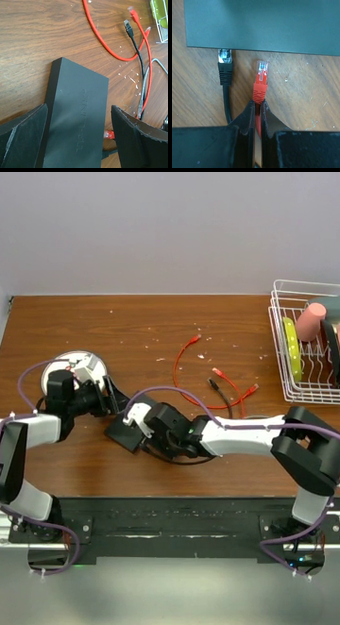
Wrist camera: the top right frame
Operator: Checking: how far is the red plug located at (261, 75) from the spot at pixel (261, 47)? Give it in m. Leave out the unit.
Robot: 0.028
Operator: Give me the depth of the switch located at (277, 24). Give it in m. Leave out the unit.
Robot: 0.111
Operator: Say how far the black plug located at (225, 63) is from the spot at pixel (201, 35). Give it in m. Leave out the unit.
Robot: 0.029
Operator: From where the camera is, is the red plug located at (261, 75) the more distant one compared to the spot at pixel (201, 35)? Write 1 for yes and 0 for no.
Robot: 1
Operator: Now find how far the spot at pixel (172, 103) is from the switch located at (277, 24). Give it in m. Leave out the unit.
Robot: 0.129
Operator: Of the black plug located at (225, 63) and the spot at pixel (172, 103), which lies nearer to the camera?
Robot: black plug located at (225, 63)
Operator: What's the distance to the spot at pixel (174, 30) from the camera position? Give it in m. Leave out the unit.
Robot: 0.128
Operator: does the camera sit more than 0.05 metres from the spot at pixel (322, 53)
Write 1 for yes and 0 for no.
Robot: 1
